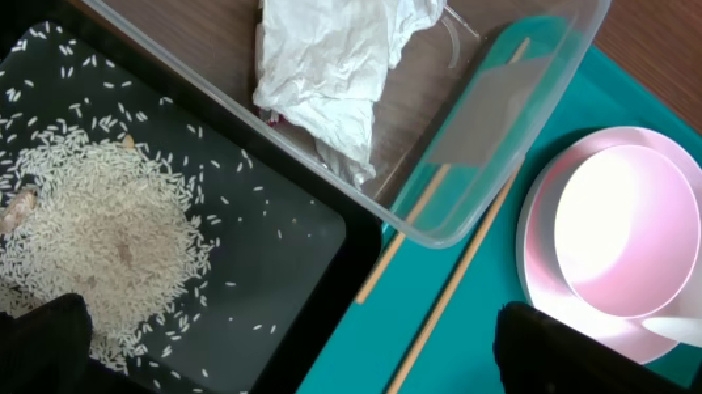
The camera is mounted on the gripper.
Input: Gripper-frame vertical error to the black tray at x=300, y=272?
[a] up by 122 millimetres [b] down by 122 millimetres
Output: b
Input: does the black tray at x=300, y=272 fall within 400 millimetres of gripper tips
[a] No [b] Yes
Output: b
